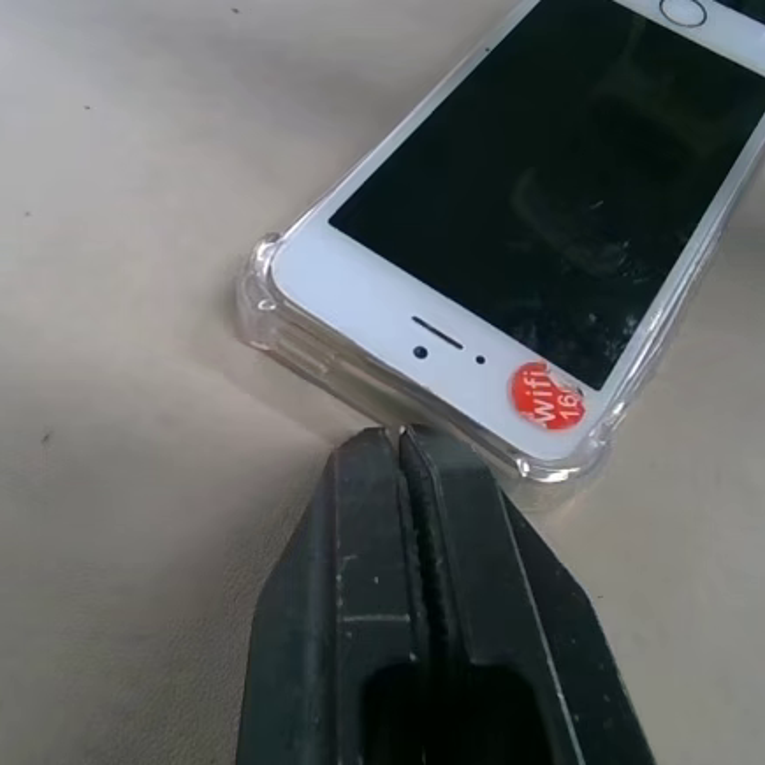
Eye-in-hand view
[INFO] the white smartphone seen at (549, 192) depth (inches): 5
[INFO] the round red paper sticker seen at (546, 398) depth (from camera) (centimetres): 10
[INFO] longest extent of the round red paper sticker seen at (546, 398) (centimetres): 1
